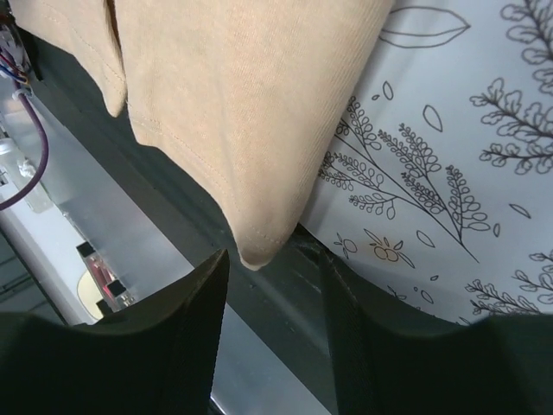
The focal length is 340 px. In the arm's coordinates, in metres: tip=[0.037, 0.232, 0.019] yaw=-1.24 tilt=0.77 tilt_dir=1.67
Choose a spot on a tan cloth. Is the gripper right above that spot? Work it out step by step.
Tan cloth: at (240, 86)
Where the gripper would land: (273, 255)
Gap right in the picture ≈ -0.011 m
Gap up in the picture ≈ 0.072 m
Picture right, in the arm's axes = (cos(yaw), sin(yaw)) = (cos(-1.24), sin(-1.24)) = (0.325, -0.946)
Picture up, in the arm's axes = (-sin(yaw), cos(yaw)) = (0.946, 0.325)
Move = gap right × picture right + gap up × picture up = -0.011 × (0.325, -0.946) + 0.072 × (0.946, 0.325) = (0.065, 0.034) m
Target = tip + move = (0.037, 0.232) + (0.065, 0.034) = (0.102, 0.266) m
Length of the move = √(0.065² + 0.034²) = 0.073 m
Lined up (within 0.02 m)? 0.073 ≥ 0.02, so no
